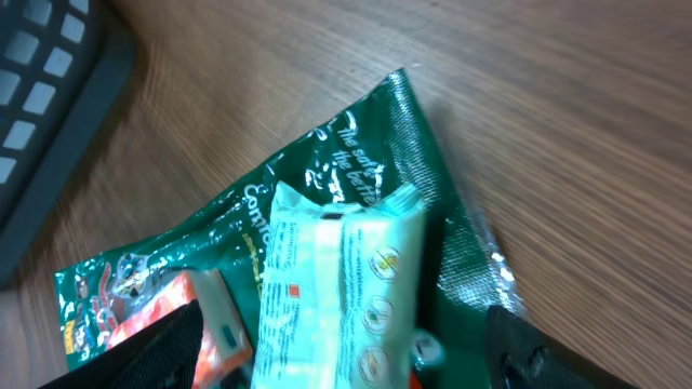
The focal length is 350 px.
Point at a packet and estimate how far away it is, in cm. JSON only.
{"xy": [342, 264], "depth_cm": 13.9}
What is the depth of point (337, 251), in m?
0.140
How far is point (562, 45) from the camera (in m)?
0.151
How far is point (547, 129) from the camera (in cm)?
14.8
